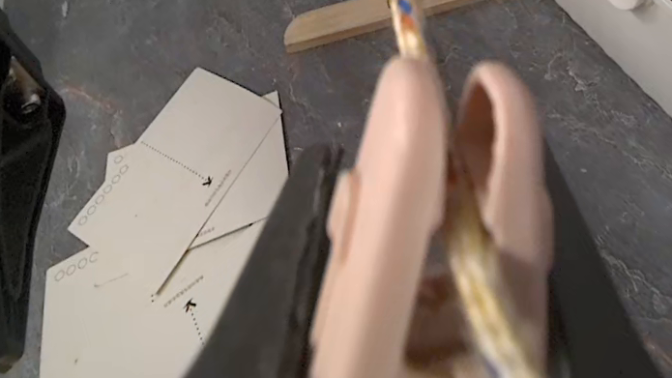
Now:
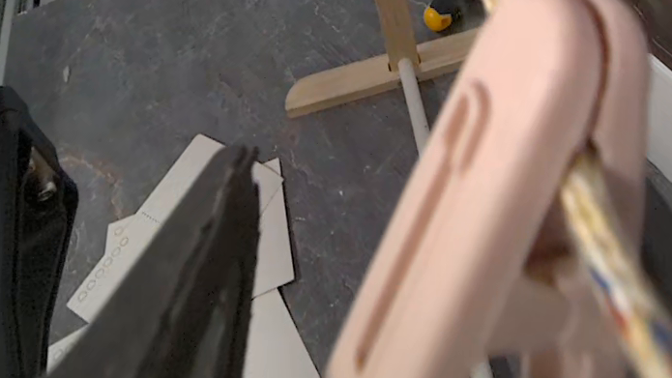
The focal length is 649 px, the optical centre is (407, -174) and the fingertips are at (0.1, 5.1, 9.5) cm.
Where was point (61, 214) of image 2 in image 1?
[45, 127]
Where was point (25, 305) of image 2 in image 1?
[6, 217]
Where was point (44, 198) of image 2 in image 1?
[28, 111]
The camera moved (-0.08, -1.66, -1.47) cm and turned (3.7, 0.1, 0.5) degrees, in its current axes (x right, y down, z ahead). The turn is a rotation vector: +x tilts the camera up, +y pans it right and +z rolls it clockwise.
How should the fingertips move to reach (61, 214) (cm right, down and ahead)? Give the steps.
Match in image 1: (45, 127)
Lens distortion: small, but non-square pixels can throw off triangulation
Depth by eye ~ 21.7 cm
Right of the camera ~ -11.6 cm
Down from the camera ~ 12.1 cm
Offset = (right, down, depth) - fingertips = (-11.6, 12.1, 21.7) - (0.1, 5.1, 9.5) = (-11.7, 7.0, 12.2) cm
Between the fingers? no
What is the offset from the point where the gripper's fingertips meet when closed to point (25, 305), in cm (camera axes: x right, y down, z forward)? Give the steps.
Match in image 1: (6, 217)
Lens distortion: small
Corrected for the turn = (6, 217) rotated by (-3.7, -0.1, -0.5) degrees = (-9, 281)
Shift in x = -9 - 25 = -34 px
Pixels from centre = -9 - 407 = -416 px
Depth = (focal length * move right - pixels from centre * move ahead) / shift = (649 * (-0.08) - (-416) * (-1.47)) / (-34) = (-51.92 - 611.52) / (-34) = -663.44 / (-34) = 19.5 cm
Right of the camera ~ -11.5 cm
Down from the camera ~ 13.4 cm
Offset = (right, down, depth) - fingertips = (-11.5, 13.4, 19.5) - (0.1, 5.1, 9.5) = (-11.6, 8.3, 10.0) cm
Between the fingers? no
